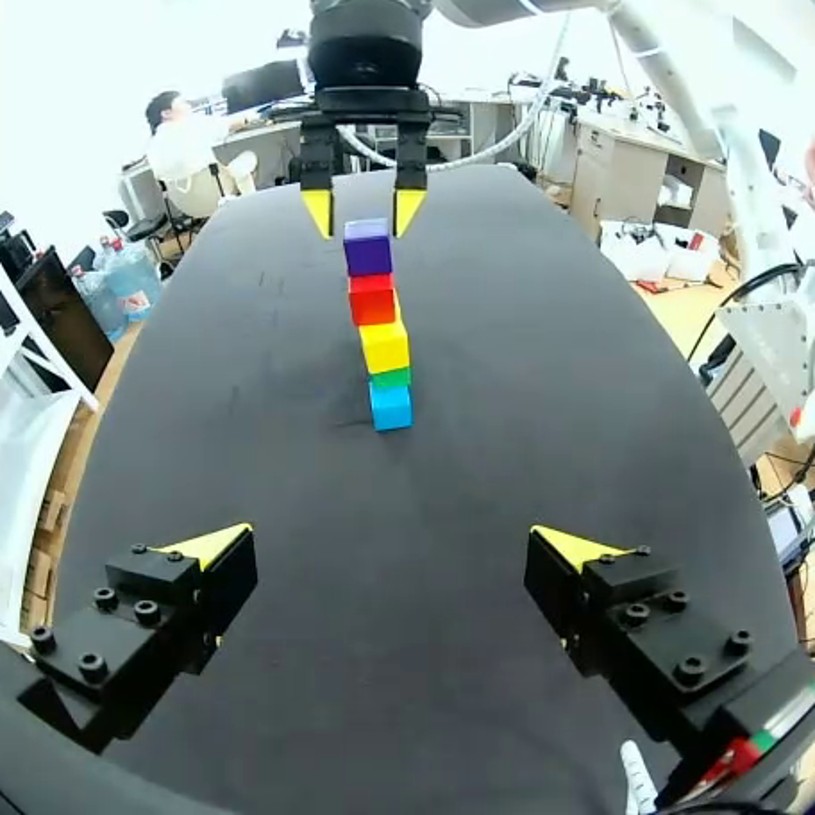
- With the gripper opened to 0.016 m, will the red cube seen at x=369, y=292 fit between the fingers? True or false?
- False
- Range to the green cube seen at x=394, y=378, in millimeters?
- Approximately 284 mm.
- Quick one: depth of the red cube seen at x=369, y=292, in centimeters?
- Roughly 24.2 cm.
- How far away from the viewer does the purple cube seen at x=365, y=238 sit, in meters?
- Roughly 0.228 m from the viewpoint.
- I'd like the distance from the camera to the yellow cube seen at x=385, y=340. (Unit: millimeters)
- The camera is 254 mm from the yellow cube seen at x=385, y=340.
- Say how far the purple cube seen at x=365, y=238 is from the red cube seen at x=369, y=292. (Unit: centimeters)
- About 3.6 cm.
